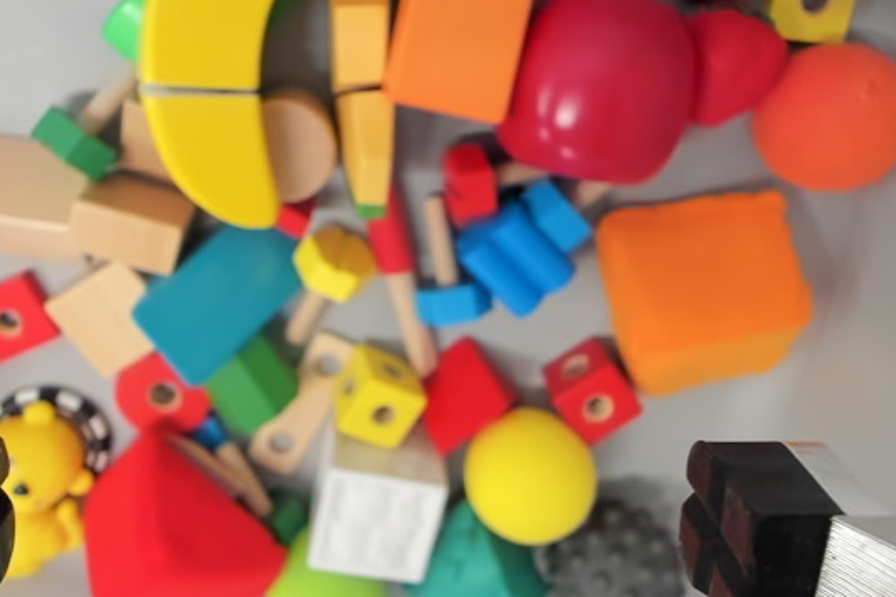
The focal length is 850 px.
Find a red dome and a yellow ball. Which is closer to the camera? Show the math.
Red dome: pixel (600, 81), depth ≈ 31.0 cm
Yellow ball: pixel (528, 475), depth ≈ 38.3 cm
Comparison: 31.0 < 38.3
Closer: red dome
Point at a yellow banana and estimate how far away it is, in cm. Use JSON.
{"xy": [219, 34], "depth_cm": 30.2}
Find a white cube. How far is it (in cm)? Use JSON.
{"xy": [377, 510], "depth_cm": 39.2}
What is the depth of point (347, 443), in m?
0.403
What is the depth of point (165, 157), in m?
0.307
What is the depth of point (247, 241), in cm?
38.5
